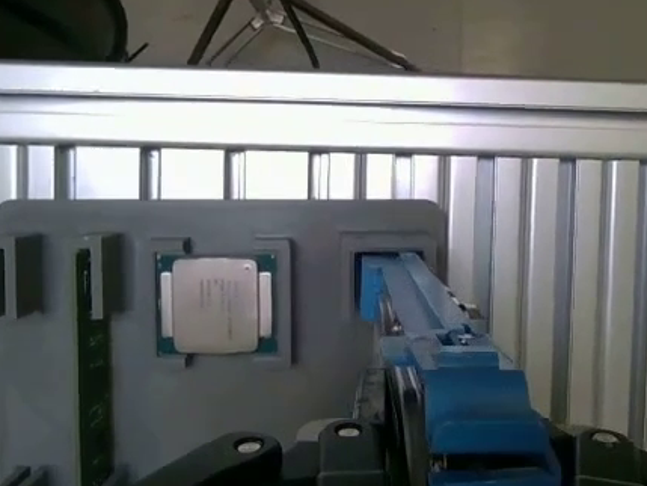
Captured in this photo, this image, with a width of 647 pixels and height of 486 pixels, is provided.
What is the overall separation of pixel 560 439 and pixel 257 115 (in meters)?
0.21

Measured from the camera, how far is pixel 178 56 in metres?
1.09

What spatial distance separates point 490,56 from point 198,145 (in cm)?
91.7

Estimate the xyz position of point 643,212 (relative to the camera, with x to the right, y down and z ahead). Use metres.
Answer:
(0.158, -0.015, 0.277)

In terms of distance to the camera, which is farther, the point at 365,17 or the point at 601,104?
the point at 365,17

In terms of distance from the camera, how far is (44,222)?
28.2 cm

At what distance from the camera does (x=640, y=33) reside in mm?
1045

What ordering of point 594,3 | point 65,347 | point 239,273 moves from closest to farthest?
point 239,273 → point 65,347 → point 594,3

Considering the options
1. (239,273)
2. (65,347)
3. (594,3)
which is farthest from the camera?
(594,3)

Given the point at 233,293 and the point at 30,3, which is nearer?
the point at 233,293

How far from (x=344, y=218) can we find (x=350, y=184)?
18 mm

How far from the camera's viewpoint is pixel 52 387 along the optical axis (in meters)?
0.29

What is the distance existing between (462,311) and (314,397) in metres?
0.15

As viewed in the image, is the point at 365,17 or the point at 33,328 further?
the point at 365,17

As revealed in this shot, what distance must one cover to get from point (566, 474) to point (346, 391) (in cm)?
19.0

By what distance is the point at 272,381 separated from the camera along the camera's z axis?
0.28 meters

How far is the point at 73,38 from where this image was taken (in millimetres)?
1061

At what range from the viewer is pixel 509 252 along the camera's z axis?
0.922 ft

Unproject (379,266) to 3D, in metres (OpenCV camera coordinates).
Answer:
(0.021, 0.008, 0.215)

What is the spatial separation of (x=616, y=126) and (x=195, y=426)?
0.812 ft

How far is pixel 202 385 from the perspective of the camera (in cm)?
28.6

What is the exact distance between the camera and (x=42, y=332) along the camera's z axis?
0.943ft

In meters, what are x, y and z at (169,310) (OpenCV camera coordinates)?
(-0.067, 0.029, 0.270)
